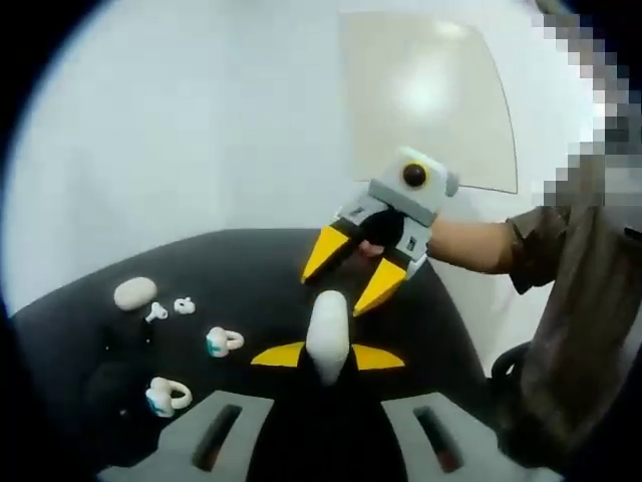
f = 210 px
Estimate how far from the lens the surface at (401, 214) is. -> Estimated at 210 mm.
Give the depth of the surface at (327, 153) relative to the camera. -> 620 mm from the camera.
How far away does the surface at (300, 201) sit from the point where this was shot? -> 679 mm, roughly.
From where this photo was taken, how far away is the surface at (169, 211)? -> Around 530 mm.
